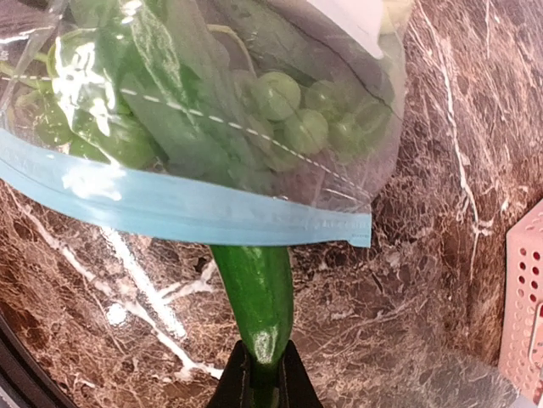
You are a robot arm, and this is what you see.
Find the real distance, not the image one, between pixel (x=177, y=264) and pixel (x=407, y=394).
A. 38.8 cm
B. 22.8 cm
B. 22.8 cm
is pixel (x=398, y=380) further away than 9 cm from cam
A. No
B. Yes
B. Yes
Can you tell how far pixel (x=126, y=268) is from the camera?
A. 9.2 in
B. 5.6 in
B. 5.6 in
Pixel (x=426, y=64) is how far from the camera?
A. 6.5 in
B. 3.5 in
A. 6.5 in
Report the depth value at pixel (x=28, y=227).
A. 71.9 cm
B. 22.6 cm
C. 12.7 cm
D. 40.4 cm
C. 12.7 cm
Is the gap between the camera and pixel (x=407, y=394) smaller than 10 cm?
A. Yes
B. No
B. No
